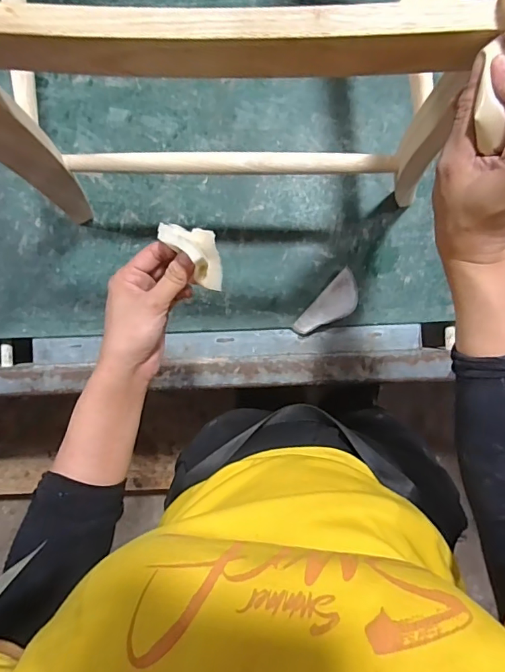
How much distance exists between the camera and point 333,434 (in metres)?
0.47

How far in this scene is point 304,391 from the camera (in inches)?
53.33

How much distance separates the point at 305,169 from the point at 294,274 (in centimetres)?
18.9

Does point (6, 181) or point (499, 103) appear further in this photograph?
point (6, 181)

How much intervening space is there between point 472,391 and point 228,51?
29.2 centimetres

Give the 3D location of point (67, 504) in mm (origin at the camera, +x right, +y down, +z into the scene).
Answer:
(-156, 142, 387)

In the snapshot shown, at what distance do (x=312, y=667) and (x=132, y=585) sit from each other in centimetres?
9.3

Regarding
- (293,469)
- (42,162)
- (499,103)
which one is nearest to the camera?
(499,103)

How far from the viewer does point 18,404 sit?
4.371 ft

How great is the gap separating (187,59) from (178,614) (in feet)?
1.07

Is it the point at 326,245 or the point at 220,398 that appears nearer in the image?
the point at 326,245

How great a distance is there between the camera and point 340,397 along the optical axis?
4.484 feet

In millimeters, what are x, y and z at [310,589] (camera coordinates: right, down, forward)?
(29, 126, 227)

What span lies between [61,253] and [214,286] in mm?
400

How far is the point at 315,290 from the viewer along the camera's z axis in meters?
0.69

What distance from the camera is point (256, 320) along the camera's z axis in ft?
2.29

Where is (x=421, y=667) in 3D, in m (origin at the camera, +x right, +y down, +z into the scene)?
(0.073, 0.142, 0.197)

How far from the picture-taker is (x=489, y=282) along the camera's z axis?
325 mm

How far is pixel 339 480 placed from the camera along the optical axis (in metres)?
0.38

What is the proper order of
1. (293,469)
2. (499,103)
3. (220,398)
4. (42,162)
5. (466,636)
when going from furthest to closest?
(220,398)
(42,162)
(293,469)
(499,103)
(466,636)

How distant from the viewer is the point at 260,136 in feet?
2.29

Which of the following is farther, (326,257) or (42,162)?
(326,257)

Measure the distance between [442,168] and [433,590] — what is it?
25.3 cm
